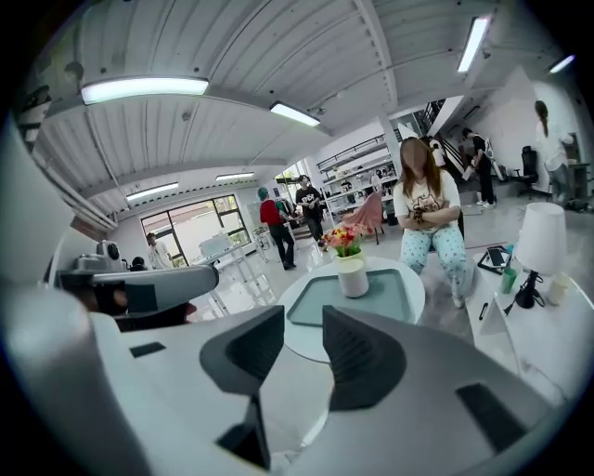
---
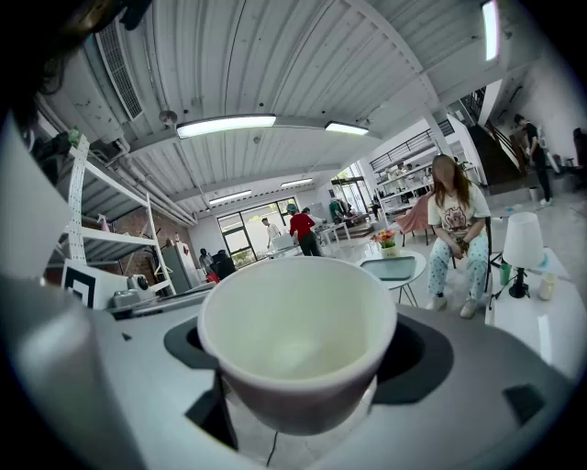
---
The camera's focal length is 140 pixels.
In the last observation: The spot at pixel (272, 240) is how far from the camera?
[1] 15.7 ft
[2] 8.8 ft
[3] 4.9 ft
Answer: [2] 8.8 ft
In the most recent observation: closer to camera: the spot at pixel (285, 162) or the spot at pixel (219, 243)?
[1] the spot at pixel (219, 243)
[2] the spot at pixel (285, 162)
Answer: [2] the spot at pixel (285, 162)
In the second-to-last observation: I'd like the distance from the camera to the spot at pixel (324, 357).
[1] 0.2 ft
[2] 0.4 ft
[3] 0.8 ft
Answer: [3] 0.8 ft
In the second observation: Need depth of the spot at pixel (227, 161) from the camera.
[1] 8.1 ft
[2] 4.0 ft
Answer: [1] 8.1 ft
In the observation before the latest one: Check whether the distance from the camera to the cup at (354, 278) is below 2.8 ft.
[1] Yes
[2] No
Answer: [1] Yes
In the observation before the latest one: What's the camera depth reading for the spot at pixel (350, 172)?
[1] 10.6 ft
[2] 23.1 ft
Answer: [1] 10.6 ft
